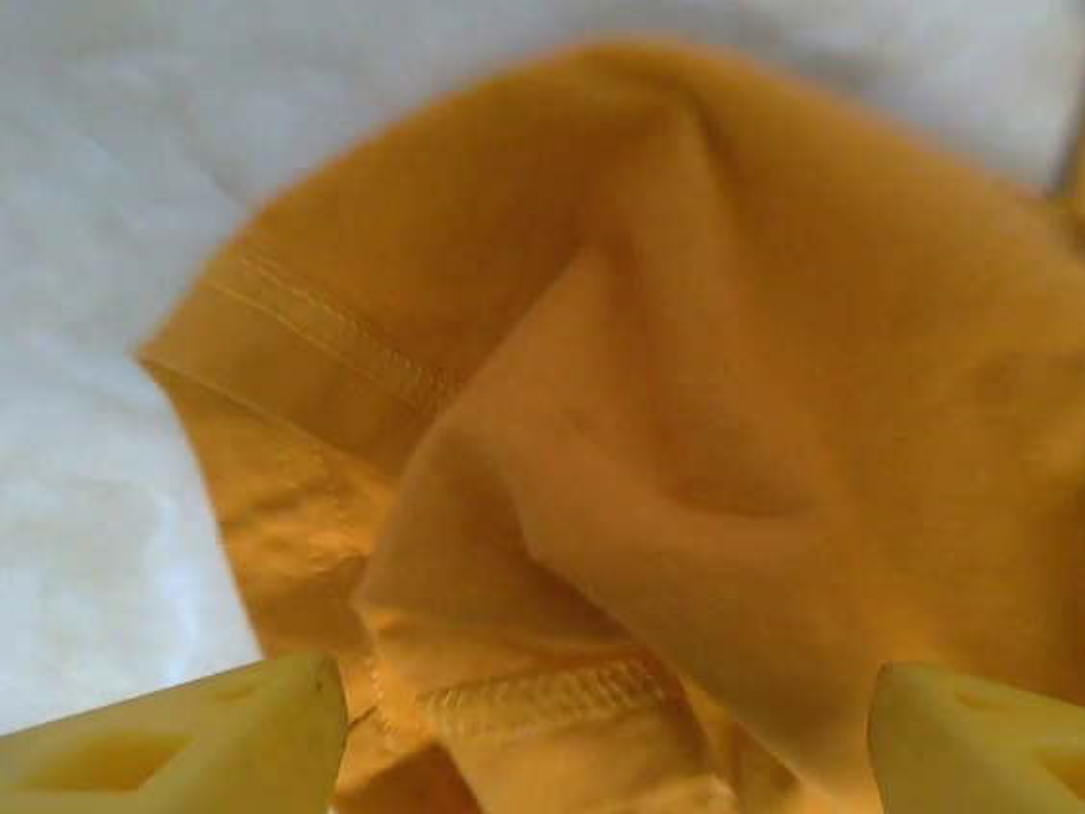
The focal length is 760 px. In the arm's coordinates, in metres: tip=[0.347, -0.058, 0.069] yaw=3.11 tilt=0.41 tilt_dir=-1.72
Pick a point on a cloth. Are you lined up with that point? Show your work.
Cloth: pixel (643, 403)
Where the gripper would land: (603, 649)
Gap right in the image ≈ 0.007 m
Gap up in the image ≈ 0.035 m
Image right, in the arm's axes = (cos(yaw), sin(yaw)) = (cos(3.11), sin(3.11)) = (-1.000, 0.032)
Image up, in the arm's axes = (-sin(yaw), cos(yaw)) = (-0.032, -1.000)
Move = gap right * image right + gap up * image up = 0.007 * (-1.000, 0.032) + 0.035 * (-0.032, -1.000) = (-0.008, -0.035) m
Goal = tip + move = (0.347, -0.058) + (-0.008, -0.035) = (0.339, -0.093) m
Distance to move = sqrt((-0.008)^2 + (-0.035)^2) = 0.036 m
Lined up (within 0.02 m)? 0.036 >= 0.02, so no
